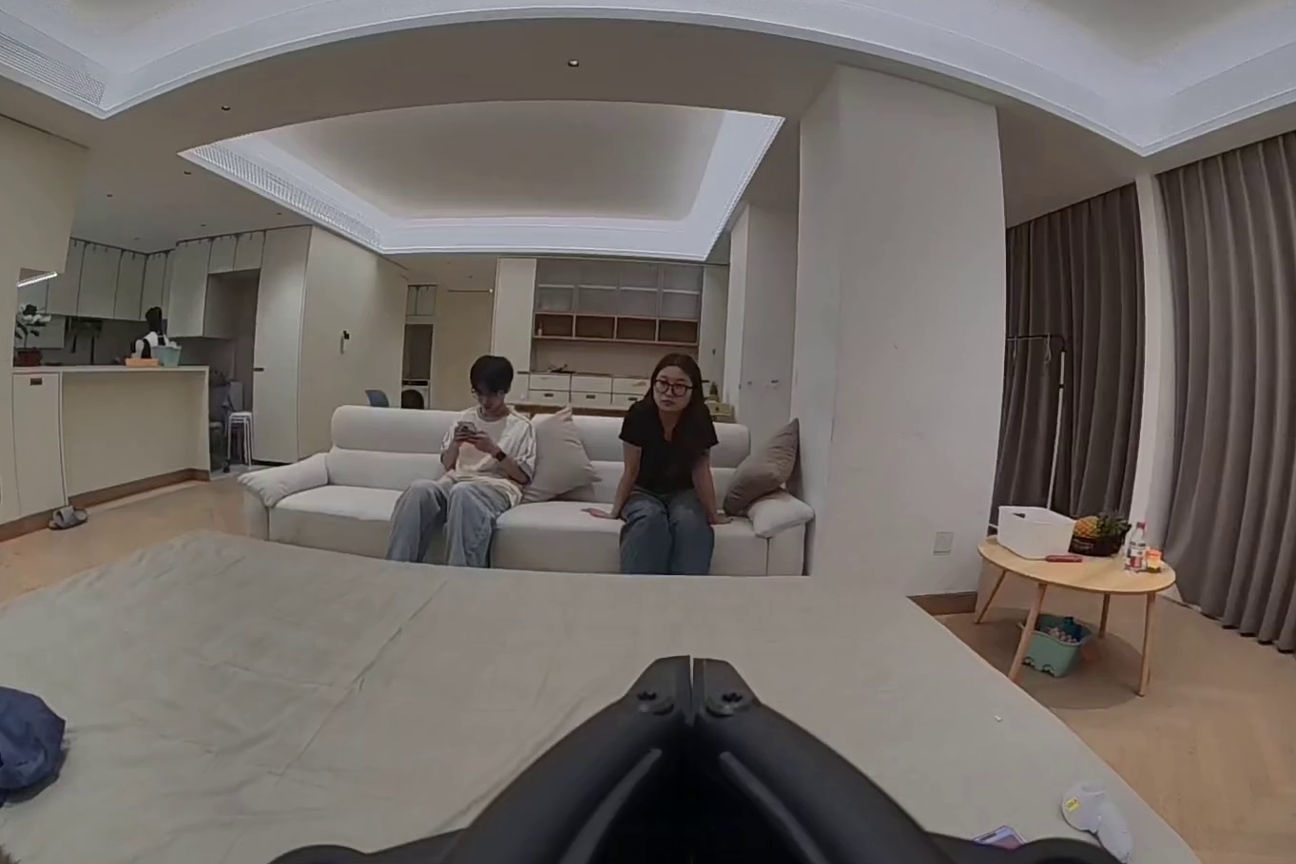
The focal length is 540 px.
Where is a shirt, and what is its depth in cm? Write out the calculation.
Position in the image: (669, 460)
Endpoints: (625, 442), (700, 457)
Size in pixels = √((700 − 625)² + (457 − 442)²) = 76 px
Physical size ≈ 31.6 cm
Distance from the camera = focal length × physical size ÷ size in pixels = 540 × 31.6 ÷ 76 = 224.5 cm
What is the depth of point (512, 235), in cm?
543.2
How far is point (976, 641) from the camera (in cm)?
189.0
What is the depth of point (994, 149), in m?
1.971
